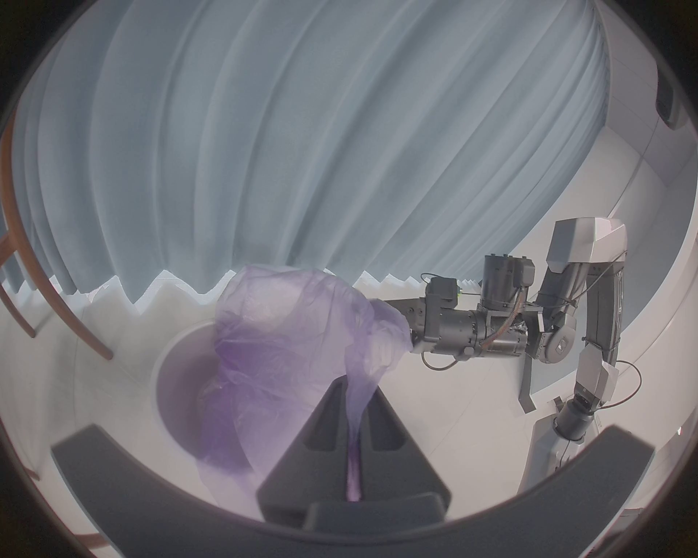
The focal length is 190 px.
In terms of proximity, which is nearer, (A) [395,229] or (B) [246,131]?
(B) [246,131]

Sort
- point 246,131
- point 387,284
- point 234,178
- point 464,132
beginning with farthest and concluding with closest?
point 387,284
point 464,132
point 234,178
point 246,131

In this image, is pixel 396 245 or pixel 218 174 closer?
pixel 218 174

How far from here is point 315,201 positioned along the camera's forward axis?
0.490m

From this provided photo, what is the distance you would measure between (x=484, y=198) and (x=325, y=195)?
781mm

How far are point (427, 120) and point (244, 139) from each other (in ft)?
1.614

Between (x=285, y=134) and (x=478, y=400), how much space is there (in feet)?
4.169

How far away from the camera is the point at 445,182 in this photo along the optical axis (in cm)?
62.0

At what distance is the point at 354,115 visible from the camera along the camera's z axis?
345mm

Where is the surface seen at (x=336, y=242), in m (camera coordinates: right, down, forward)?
(-0.037, -0.111, 0.556)

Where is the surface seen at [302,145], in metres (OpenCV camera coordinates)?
(-0.089, -0.256, 0.309)

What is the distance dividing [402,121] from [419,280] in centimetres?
97.6

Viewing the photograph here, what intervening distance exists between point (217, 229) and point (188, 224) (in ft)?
0.268

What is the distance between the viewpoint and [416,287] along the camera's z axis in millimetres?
1150

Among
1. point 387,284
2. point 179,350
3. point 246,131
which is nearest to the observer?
point 179,350

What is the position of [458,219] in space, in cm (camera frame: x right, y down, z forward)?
(52.2, -28.5, 79.4)

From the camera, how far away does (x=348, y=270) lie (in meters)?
0.754

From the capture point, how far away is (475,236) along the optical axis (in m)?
1.024

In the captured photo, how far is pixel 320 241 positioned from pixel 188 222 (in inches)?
13.62

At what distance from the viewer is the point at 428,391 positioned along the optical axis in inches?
25.39

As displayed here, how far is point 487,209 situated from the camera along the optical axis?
83.0 cm

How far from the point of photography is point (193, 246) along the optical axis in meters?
0.340

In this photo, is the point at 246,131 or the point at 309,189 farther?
the point at 309,189
